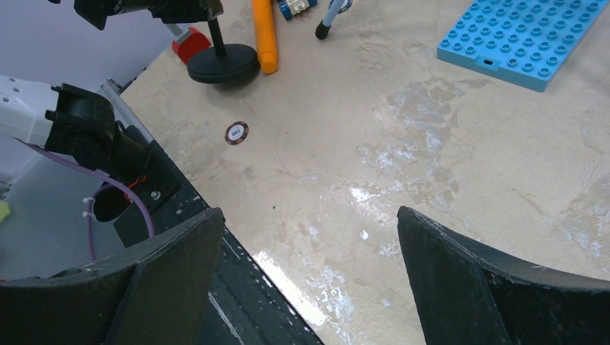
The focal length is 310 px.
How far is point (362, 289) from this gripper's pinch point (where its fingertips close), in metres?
0.20

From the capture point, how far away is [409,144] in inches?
14.24

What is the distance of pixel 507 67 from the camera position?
0.34m

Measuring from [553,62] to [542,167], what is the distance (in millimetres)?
112

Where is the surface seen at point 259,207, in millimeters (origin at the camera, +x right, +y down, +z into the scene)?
(-66, 39, 399)

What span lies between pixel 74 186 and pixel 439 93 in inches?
24.09

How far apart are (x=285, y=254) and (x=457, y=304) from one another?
0.937 ft

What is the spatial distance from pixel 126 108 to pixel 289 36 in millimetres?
351

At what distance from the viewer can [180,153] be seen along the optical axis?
0.50 metres

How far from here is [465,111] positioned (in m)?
0.35

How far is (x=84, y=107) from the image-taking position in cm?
39.0

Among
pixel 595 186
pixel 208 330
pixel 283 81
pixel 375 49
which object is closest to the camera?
pixel 595 186

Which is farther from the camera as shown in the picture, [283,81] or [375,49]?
[283,81]

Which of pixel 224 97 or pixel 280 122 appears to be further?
pixel 224 97

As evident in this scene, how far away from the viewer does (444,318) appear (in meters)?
0.10

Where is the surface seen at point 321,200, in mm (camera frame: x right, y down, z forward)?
(12, 29, 372)

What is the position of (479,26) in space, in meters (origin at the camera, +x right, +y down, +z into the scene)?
(0.203, -0.182, 0.373)

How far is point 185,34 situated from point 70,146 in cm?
28.7

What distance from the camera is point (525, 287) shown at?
6.0 cm

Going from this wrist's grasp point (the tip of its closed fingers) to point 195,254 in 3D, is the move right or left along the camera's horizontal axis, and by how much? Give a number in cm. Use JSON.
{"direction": "left", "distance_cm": 4.0}

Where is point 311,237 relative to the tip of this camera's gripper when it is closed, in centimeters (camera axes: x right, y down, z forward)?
(0.3, 4.3, 20.9)

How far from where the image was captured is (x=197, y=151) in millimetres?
484

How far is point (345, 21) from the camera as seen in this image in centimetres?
48.7

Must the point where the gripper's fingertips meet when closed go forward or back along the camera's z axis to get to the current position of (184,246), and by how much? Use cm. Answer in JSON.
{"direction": "back", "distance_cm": 4.4}

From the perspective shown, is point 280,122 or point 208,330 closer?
point 208,330

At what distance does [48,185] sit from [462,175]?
696 mm

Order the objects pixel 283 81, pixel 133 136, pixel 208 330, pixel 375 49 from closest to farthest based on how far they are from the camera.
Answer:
pixel 208 330, pixel 375 49, pixel 283 81, pixel 133 136
